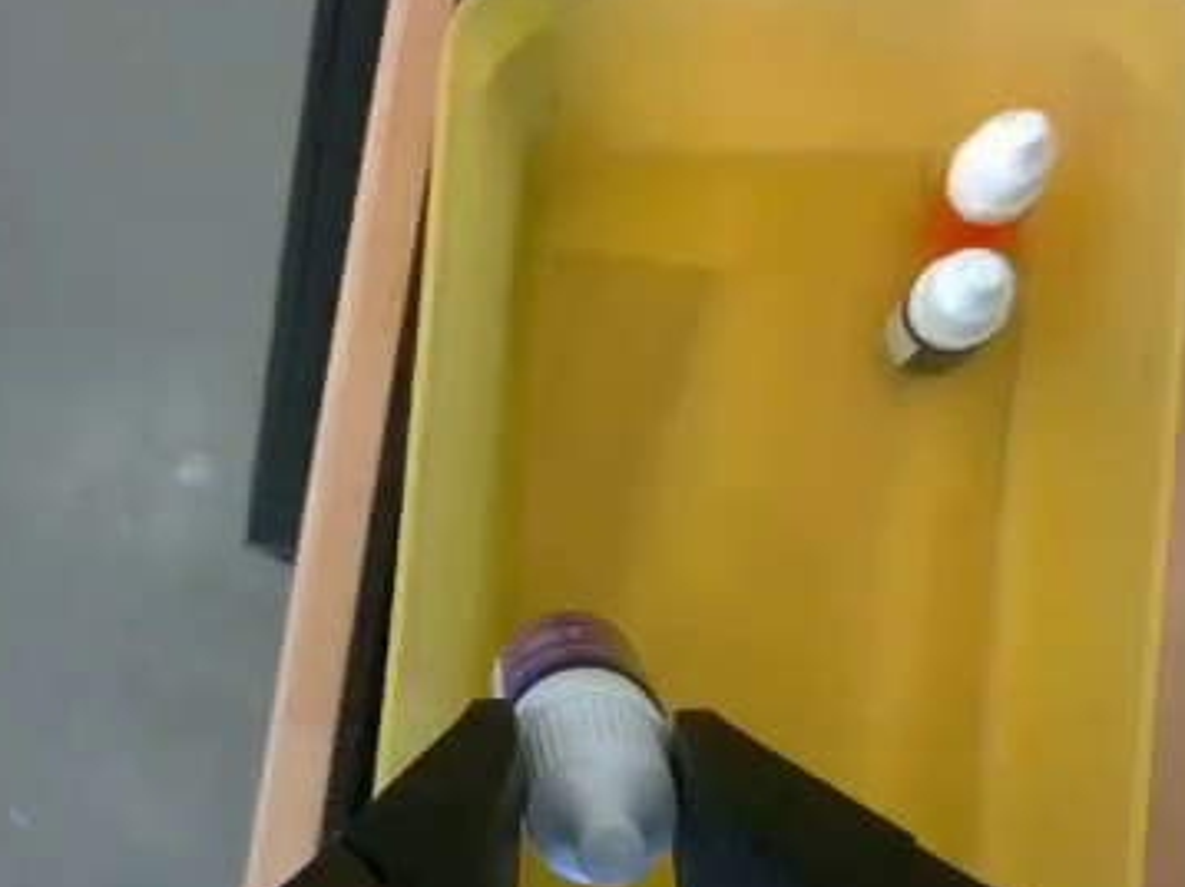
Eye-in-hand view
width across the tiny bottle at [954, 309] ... 1.8 centimeters.
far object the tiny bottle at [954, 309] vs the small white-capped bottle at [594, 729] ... The tiny bottle.
